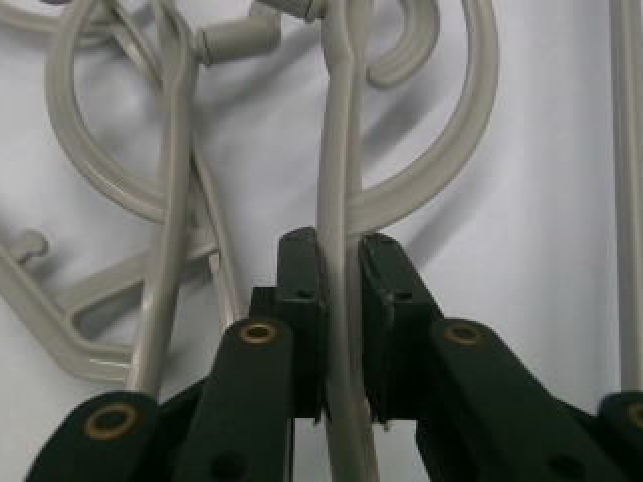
what is distance of the spot at pixel (x=471, y=304) to the camera
Measure in cm.
14.3
How far away from the viewer does the spot at pixel (x=181, y=340) sit (cm)?
13.2
Estimate depth: the spot at pixel (x=509, y=314). Measure in cm.
14.2
Give the depth of the spot at pixel (x=276, y=254) relative to the camera. Measure in cm.
14.5
Could you work out the distance between the spot at pixel (x=183, y=89) and the spot at pixel (x=471, y=304) (cm)?
11.1
